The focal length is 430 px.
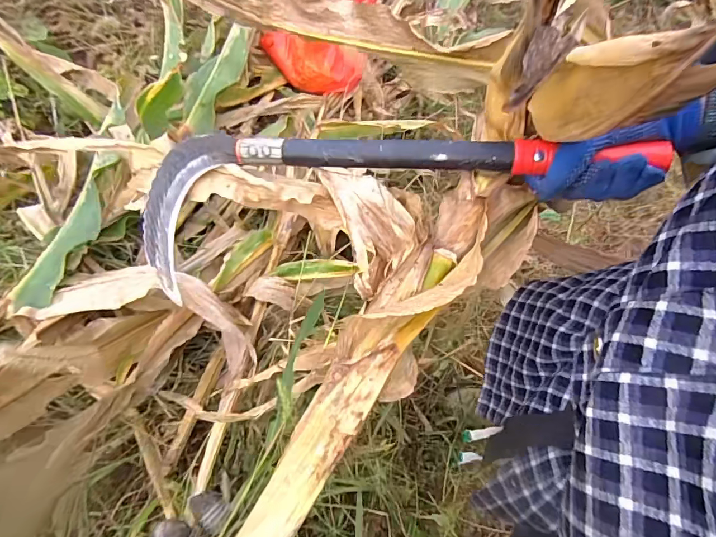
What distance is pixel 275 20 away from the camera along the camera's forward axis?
0.692 meters

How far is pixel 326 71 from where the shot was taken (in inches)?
47.62

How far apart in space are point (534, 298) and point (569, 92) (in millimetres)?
237

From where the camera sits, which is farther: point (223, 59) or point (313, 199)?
point (223, 59)

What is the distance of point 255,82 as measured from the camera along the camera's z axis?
3.858ft

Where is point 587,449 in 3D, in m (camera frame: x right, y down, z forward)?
(0.109, 0.086, 0.201)

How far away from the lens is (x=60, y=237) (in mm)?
691

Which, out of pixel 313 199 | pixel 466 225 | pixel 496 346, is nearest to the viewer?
pixel 466 225

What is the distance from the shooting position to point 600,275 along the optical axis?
1.335 feet

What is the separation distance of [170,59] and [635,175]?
0.953m

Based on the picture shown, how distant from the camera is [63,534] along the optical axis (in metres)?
0.603

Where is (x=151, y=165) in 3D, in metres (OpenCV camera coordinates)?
(-0.211, -0.106, 0.442)

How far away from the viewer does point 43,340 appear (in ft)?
2.070

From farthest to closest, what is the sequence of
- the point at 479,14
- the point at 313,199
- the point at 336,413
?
the point at 479,14
the point at 313,199
the point at 336,413

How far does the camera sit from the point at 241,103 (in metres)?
1.109

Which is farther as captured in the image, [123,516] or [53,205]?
[53,205]

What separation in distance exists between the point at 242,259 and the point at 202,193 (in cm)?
39.4

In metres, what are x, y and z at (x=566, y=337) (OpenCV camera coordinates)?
(0.184, 0.061, 0.374)

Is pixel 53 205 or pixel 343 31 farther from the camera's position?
pixel 53 205

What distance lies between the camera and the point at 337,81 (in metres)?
1.242

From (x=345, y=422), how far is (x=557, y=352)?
0.713ft

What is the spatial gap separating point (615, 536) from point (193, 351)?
2.385 ft

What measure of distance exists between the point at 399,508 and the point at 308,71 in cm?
110.5
